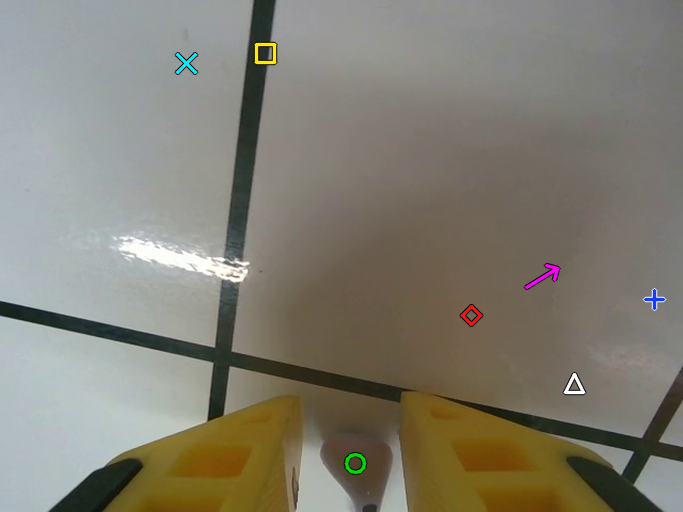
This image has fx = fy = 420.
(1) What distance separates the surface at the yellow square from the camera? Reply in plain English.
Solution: Looking through the camera, the surface at the yellow square is about 75mm away.
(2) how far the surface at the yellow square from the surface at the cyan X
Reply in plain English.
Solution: As the crow flies, the surface at the yellow square to the surface at the cyan X is 15mm.
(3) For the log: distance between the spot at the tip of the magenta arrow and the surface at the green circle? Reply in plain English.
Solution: The direct distance between the spot at the tip of the magenta arrow and the surface at the green circle works out to 60mm.
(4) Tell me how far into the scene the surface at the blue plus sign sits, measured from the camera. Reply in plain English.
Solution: The photo places the surface at the blue plus sign at a depth of 84mm.
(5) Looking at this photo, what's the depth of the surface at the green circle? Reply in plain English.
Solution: The surface at the green circle appears at a camera distance of 93mm.
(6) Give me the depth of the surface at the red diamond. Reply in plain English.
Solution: The surface at the red diamond appears at a camera distance of 89mm.
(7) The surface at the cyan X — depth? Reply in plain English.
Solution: In camera coordinates, the surface at the cyan X has a depth of 76mm.
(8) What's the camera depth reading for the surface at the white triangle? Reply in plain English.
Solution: In this image, the depth of the surface at the white triangle is roughly 92mm.
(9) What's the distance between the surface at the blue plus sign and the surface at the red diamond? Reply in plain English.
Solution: Taking depth into account, the surface at the blue plus sign and the surface at the red diamond are 37mm apart.
